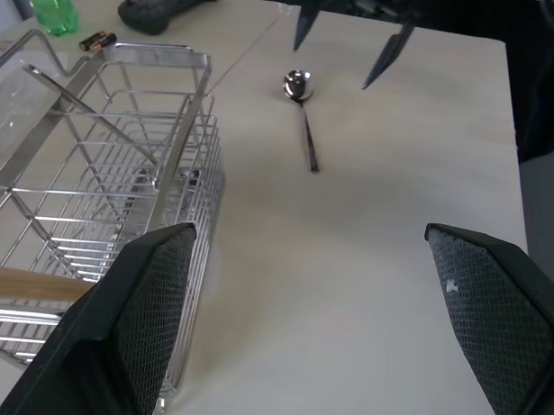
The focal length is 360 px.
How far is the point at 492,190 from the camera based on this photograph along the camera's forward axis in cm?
36.4

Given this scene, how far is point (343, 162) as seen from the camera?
380 millimetres

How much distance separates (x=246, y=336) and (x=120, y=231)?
13.7 centimetres

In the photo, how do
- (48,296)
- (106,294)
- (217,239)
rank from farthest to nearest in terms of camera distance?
(217,239)
(48,296)
(106,294)

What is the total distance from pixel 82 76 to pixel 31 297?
0.15 meters

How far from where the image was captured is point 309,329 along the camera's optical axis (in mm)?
260

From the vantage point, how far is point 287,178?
361 mm

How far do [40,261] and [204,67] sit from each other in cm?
20.2

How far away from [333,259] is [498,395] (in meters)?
0.23

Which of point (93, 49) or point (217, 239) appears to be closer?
point (217, 239)

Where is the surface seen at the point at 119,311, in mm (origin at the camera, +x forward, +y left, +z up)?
(60, 27, -18)

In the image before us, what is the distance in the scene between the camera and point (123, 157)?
13.82 inches

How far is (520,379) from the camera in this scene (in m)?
0.07

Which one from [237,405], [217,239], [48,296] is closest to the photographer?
[48,296]

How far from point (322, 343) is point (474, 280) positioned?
0.631ft

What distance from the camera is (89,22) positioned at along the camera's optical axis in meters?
0.59

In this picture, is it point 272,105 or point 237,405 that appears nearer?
point 237,405

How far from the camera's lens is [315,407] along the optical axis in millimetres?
226

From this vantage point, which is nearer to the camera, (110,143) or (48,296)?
(48,296)

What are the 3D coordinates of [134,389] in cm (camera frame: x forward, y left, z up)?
(6.4, 2.6, -3.3)

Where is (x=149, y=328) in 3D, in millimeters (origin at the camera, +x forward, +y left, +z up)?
(70, 25, -24)

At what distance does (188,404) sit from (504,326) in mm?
213

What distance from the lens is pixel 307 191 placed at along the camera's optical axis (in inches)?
13.80
